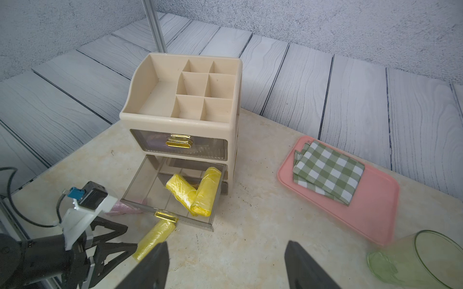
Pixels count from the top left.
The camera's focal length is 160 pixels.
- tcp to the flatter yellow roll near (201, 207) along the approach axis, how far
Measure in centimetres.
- 17.4 centimetres from the fingertips.
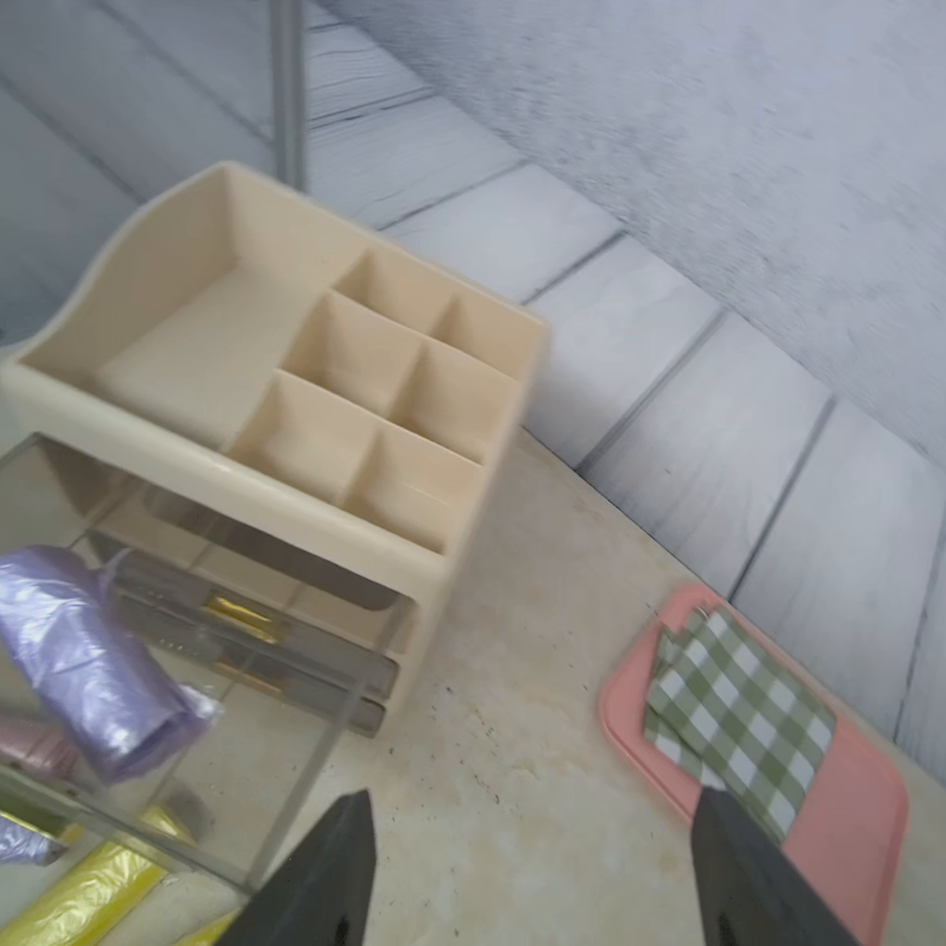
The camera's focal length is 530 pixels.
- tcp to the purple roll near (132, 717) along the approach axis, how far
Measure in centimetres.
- 9.4 centimetres from the fingertips.
